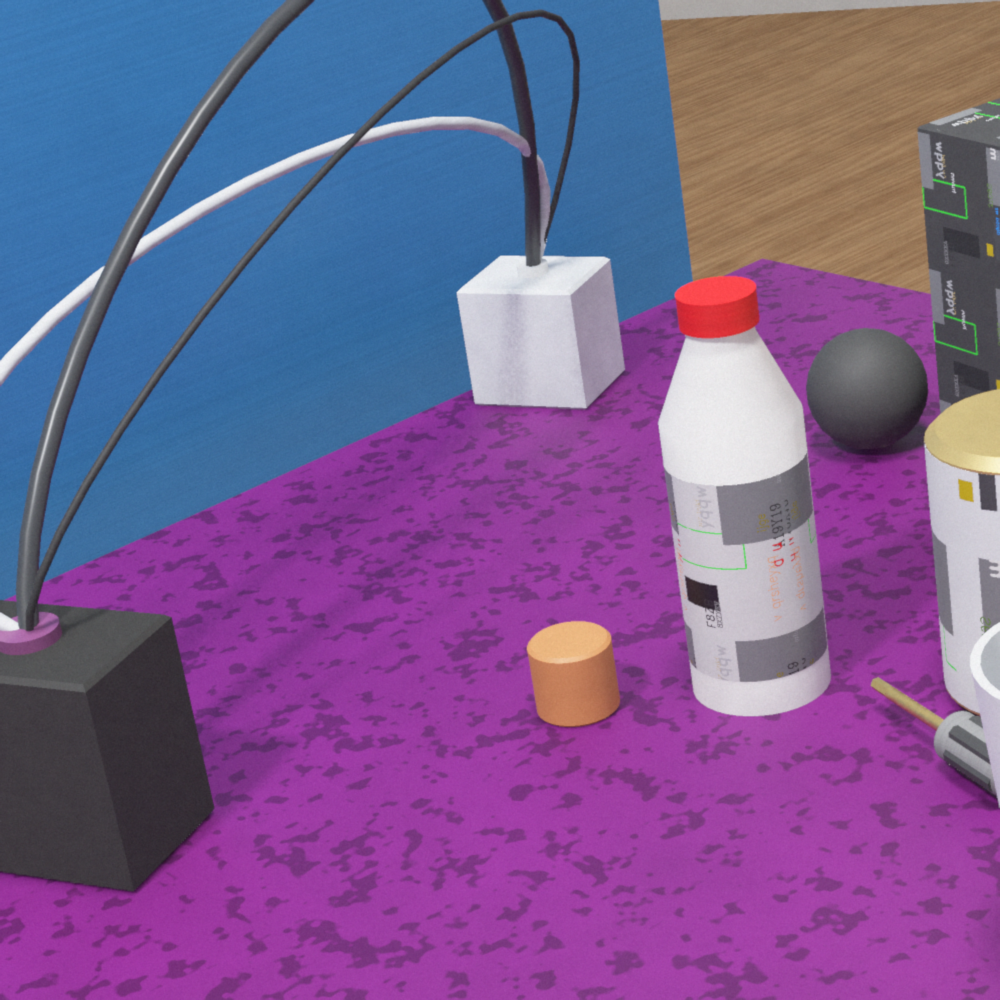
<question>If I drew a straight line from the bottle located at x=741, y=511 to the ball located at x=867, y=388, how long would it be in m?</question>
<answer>0.235</answer>
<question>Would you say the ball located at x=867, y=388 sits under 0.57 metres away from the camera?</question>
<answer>nope</answer>
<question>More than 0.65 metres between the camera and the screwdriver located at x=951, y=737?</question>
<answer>yep</answer>
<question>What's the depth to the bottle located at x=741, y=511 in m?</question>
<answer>0.926</answer>
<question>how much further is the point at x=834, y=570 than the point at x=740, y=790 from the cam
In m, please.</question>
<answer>0.152</answer>
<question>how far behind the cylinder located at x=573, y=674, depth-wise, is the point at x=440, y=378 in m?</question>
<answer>0.441</answer>
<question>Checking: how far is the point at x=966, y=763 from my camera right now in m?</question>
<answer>0.885</answer>
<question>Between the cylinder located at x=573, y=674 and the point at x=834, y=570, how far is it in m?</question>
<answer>0.158</answer>
